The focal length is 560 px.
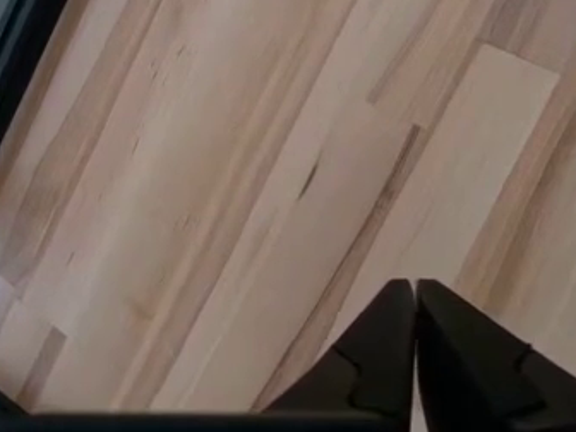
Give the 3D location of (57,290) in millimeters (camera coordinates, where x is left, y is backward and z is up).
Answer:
(138, -360, -45)

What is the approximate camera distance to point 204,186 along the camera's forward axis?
0.323m

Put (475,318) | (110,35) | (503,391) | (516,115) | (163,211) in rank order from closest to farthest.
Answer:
(503,391) < (475,318) < (516,115) < (163,211) < (110,35)

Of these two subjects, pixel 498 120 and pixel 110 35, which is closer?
pixel 498 120

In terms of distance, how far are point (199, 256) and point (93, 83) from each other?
0.132 m

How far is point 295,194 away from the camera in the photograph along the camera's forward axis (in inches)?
11.81

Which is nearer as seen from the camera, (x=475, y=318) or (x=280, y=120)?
(x=475, y=318)

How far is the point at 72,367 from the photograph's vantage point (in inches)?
13.85

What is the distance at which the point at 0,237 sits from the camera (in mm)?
382

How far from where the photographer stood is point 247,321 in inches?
12.08

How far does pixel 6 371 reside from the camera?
37.2 centimetres

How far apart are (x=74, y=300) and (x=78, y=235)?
1.54 inches

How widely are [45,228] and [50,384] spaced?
95 mm

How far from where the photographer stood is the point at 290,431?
0.118 feet

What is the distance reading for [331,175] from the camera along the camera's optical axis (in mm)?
292

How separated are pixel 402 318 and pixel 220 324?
239mm

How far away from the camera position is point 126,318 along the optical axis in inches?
13.34

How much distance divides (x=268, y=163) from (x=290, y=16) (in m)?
0.083

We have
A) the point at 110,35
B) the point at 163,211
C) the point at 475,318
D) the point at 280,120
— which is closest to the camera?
the point at 475,318

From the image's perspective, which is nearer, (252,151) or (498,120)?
(498,120)

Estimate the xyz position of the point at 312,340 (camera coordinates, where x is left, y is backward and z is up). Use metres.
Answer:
(-0.014, -0.291, -0.065)

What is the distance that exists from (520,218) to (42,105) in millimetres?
301

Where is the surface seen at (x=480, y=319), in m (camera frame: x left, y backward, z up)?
(-0.030, -0.083, -0.016)
